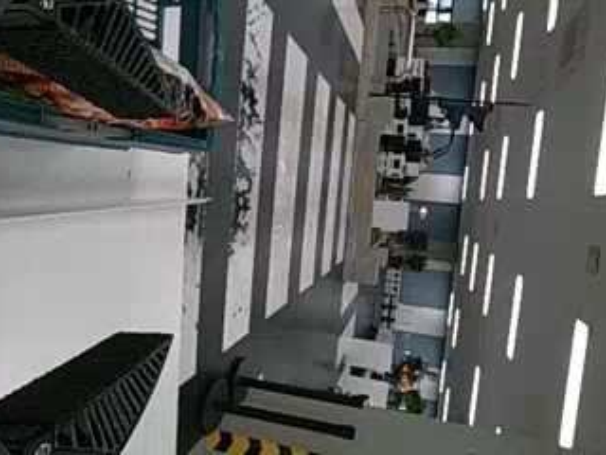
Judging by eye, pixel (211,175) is 226 cm from the camera.
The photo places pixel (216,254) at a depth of 243 cm.
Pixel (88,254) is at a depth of 49 cm.
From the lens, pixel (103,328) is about 52 cm away.
